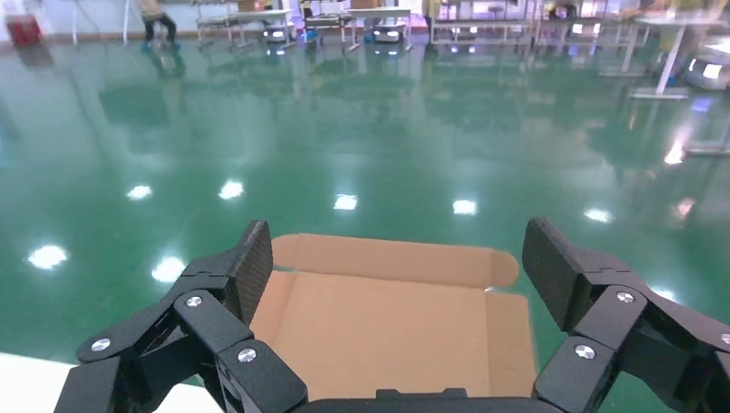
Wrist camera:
- dist the point at (116, 243) to the point at (76, 3) (centimetres): 565.1
- distance between the point at (719, 349) and the point at (39, 387) (centimetres): 61.5
- the point at (154, 333) depth value (centimetres): 9.6
- estimated depth of the point at (564, 362) (centimetres): 7.6
- true distance the point at (564, 362) to the point at (154, 333) (centimetres): 9.1
